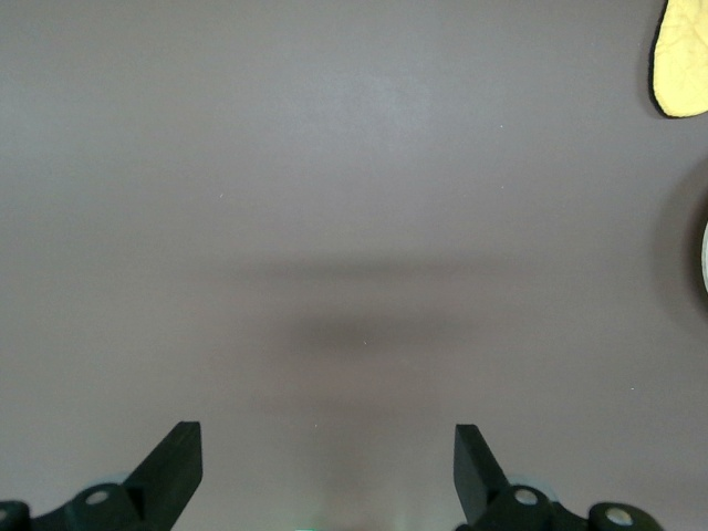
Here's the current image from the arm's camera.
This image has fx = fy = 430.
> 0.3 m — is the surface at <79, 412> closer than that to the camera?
No.
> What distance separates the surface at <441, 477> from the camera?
64.8 cm.
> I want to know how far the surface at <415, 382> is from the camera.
61.3 cm.
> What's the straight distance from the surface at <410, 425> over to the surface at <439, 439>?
4.9 cm.
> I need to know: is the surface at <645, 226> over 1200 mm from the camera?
No.
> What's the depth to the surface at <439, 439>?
63.3 cm.
